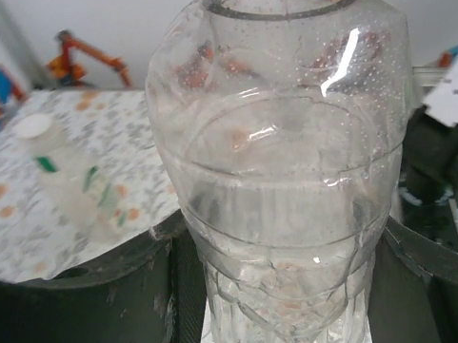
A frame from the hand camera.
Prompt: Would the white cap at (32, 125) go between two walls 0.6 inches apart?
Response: nope

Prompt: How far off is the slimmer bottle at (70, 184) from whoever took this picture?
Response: approx. 17.0 inches

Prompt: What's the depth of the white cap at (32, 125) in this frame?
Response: approx. 15.4 inches

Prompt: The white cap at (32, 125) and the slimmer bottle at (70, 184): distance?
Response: approx. 3.1 inches

